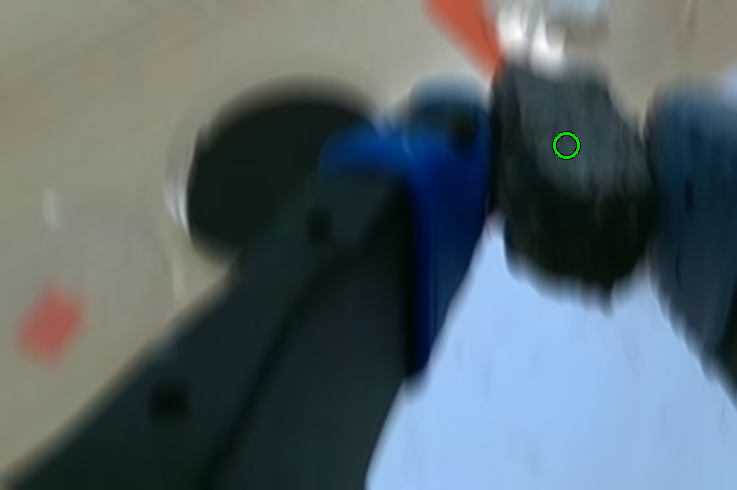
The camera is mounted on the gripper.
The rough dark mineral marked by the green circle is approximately 2.5cm in width.
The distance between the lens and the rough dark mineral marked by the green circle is 14.6cm.
